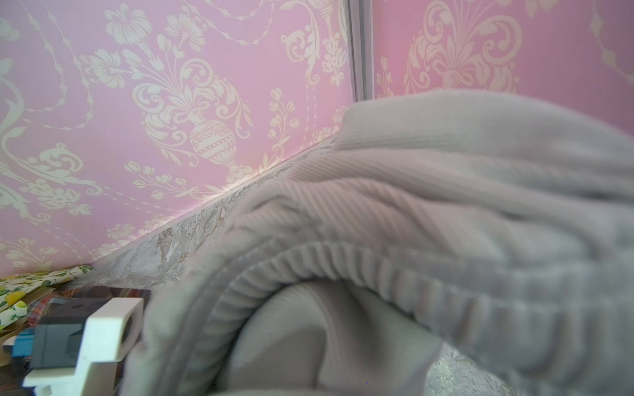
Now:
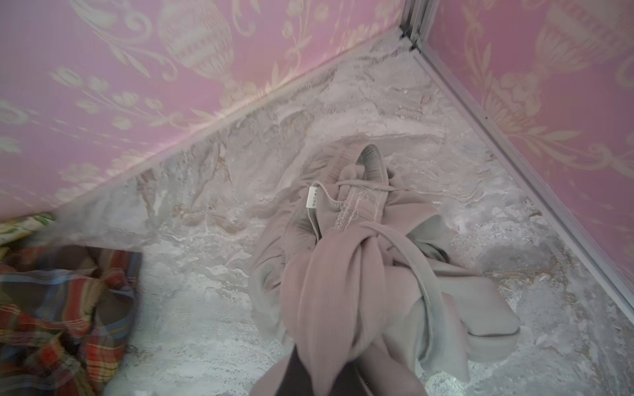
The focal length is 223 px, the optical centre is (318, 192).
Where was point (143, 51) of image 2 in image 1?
[179, 150]
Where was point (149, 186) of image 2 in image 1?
[166, 240]
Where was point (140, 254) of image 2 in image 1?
[148, 292]
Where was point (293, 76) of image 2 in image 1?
[279, 161]
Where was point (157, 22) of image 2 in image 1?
[189, 135]
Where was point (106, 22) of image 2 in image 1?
[161, 137]
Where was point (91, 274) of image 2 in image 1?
hidden
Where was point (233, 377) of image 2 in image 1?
hidden
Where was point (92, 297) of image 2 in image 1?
hidden
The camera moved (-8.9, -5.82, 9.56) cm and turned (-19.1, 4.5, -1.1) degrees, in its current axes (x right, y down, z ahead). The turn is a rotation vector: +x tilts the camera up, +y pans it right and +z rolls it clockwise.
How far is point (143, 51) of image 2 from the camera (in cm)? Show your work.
In image 1: (179, 150)
Lens distortion: small, but non-square pixels can throw off triangulation
Depth by eye ≈ 26.0 cm
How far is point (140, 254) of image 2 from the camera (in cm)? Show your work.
In image 1: (148, 292)
Lens distortion: small, but non-square pixels can throw off triangulation
Depth by eye ≈ 32.2 cm
